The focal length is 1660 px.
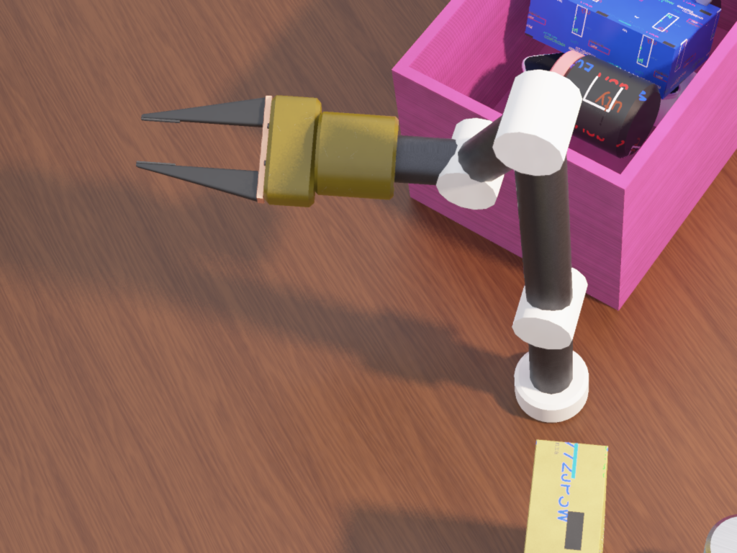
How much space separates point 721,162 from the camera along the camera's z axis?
1742 mm

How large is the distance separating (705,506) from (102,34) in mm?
888

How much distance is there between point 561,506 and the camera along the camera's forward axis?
1.356m

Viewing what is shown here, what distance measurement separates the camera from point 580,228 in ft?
5.249

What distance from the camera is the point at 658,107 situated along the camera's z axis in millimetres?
1636

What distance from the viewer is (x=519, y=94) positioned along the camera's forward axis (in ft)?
4.107

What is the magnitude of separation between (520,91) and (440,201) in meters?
0.495

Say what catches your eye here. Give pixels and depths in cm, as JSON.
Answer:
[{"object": "jar", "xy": [610, 104], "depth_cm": 159.3}]

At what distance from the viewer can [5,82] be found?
6.296ft

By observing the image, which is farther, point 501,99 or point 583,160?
point 501,99

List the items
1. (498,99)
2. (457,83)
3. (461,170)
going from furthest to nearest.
(498,99), (457,83), (461,170)

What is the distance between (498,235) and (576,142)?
15.3 centimetres

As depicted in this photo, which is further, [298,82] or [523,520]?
[298,82]

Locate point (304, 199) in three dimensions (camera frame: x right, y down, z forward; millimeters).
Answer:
(-56, -67, 1441)

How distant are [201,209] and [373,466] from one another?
364mm

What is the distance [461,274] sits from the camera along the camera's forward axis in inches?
67.80

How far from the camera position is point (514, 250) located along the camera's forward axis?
1.721 metres

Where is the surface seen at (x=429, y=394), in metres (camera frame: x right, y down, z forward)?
(0.061, 0.117, 1.654)
